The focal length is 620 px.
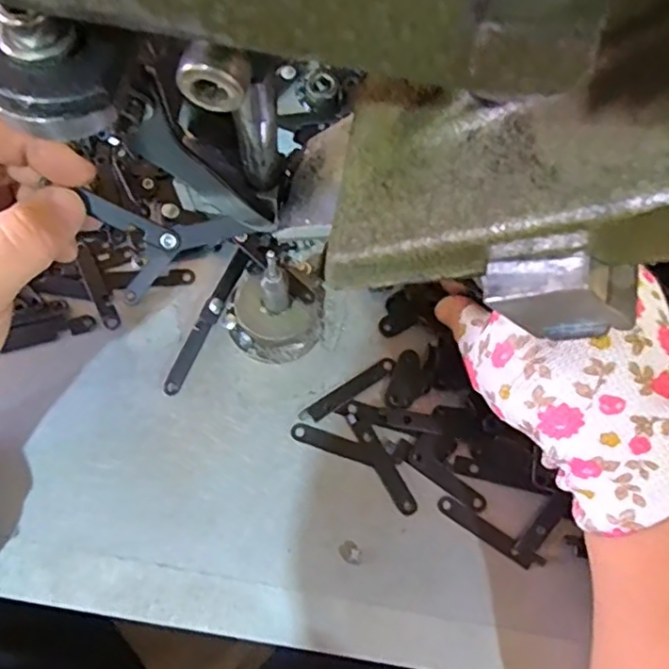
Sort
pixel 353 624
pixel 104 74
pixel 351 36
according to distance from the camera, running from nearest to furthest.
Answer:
pixel 351 36, pixel 104 74, pixel 353 624

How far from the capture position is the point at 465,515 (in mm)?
295

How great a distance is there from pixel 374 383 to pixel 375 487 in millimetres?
50

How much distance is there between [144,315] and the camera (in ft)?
1.03

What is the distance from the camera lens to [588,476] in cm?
22.0

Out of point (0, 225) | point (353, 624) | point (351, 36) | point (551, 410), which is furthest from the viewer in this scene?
point (353, 624)

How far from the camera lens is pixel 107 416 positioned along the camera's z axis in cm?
29.6

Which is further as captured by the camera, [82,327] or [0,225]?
[82,327]

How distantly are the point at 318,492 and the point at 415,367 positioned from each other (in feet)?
0.25

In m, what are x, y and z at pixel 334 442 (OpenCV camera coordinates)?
(0.000, 0.052, 0.300)

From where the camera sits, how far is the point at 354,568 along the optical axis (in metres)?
0.29

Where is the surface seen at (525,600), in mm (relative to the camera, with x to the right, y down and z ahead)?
(88, 123, 286)

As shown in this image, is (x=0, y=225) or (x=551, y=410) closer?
(x=0, y=225)

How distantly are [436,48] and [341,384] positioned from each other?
240mm

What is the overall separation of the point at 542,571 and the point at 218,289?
205mm

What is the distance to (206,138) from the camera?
0.622 ft

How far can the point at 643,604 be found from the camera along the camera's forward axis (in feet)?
0.71

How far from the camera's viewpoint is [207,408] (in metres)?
0.30

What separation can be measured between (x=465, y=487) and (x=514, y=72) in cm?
25.0

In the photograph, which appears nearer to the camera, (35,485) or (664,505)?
(664,505)

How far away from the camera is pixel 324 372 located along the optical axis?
1.014 feet

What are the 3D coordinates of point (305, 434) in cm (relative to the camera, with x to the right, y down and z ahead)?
(-1.4, 4.8, 30.0)

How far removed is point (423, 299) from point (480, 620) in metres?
0.15
